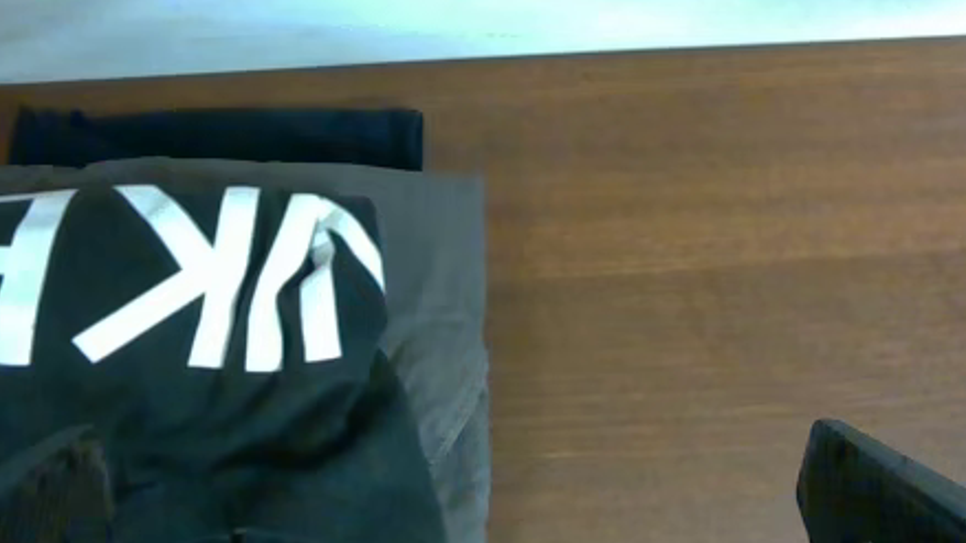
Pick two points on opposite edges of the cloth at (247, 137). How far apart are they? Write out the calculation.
Actual size ≈ 24.9 cm
Opposite edges: (14, 135), (421, 140)
Apparent size = √((421 - 14)² + (140 - 135)²) = 407 px
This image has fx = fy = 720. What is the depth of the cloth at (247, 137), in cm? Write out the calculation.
Depth = focal length · actual size / apparent size = 720 · 24.9 / 407 = 44.0 cm
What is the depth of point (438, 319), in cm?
33.8
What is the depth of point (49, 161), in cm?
42.3
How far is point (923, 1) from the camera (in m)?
0.448
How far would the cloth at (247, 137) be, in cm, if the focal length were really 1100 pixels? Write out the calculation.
Depth = focal length · actual size / apparent size = 1100 · 24.9 / 407 = 67.3 cm
